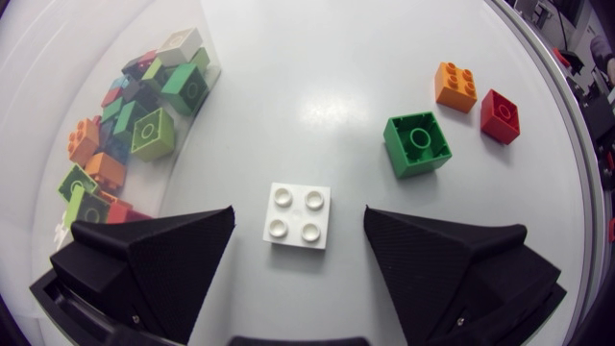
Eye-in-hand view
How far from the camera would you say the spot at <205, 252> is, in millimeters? 78 millimeters
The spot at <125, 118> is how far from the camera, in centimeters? 9.4 centimeters
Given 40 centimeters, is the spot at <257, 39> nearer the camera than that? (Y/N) Y
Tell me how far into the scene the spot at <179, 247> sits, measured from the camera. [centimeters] 6.0 centimeters
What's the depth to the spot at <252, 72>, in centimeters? 18.1 centimeters
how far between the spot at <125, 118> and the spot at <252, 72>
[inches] 4.6 inches
